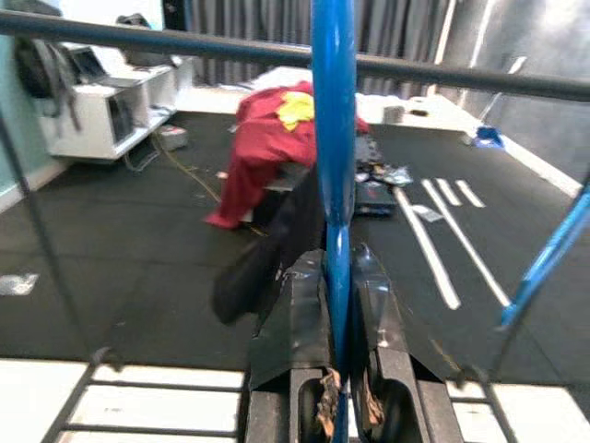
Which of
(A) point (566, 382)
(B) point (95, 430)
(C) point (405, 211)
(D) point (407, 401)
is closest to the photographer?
(D) point (407, 401)

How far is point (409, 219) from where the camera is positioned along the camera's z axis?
1727mm

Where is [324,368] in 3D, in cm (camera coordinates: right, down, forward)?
(0.5, 2.6, 6.3)

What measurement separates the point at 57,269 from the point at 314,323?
81.6cm

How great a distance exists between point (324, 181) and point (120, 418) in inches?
41.33

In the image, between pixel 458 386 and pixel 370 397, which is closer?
pixel 370 397

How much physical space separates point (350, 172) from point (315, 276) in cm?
2.4

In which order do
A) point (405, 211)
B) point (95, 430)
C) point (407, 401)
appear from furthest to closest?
point (405, 211)
point (95, 430)
point (407, 401)

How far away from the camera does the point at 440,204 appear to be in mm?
1867

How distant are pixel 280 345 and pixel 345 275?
2.1cm

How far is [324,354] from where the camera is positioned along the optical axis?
65 mm

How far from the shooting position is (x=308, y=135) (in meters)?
1.392

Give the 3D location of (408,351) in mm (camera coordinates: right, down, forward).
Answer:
(20, 24, 66)

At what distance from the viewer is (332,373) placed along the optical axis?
0.064 m

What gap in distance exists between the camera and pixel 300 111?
1.470 meters

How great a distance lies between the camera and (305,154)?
1.335 m

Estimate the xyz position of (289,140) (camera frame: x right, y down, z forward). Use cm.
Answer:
(-2.3, -28.1, 137.3)

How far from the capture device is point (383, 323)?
0.231ft

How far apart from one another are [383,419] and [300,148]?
131.5 centimetres

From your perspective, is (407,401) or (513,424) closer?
(407,401)

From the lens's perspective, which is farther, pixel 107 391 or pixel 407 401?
pixel 107 391

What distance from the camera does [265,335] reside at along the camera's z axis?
0.072 metres
